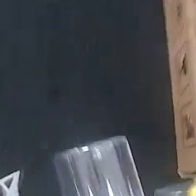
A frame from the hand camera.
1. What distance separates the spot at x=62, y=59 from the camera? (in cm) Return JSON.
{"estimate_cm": 23.2}
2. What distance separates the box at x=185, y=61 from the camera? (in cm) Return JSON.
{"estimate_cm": 19.7}
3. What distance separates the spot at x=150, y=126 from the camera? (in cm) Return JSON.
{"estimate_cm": 22.5}
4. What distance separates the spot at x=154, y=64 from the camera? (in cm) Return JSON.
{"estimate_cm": 23.3}
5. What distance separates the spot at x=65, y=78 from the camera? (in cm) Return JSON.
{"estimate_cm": 22.9}
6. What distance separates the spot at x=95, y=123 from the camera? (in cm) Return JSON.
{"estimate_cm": 22.4}
